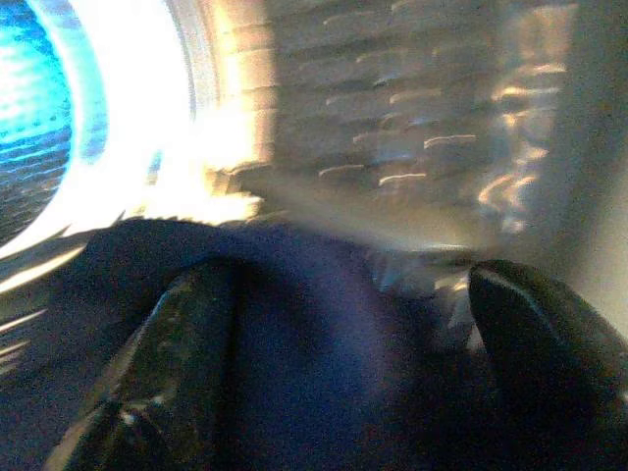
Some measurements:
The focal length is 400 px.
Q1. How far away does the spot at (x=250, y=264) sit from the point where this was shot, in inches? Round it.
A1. 3 inches

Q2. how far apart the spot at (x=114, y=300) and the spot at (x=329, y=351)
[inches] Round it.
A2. 2 inches

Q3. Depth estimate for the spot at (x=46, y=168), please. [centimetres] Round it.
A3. 42 centimetres

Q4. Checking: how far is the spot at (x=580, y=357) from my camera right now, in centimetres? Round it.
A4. 6 centimetres

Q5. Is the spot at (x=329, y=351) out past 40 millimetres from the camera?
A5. yes

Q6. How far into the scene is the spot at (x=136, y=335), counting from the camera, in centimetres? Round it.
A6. 6 centimetres

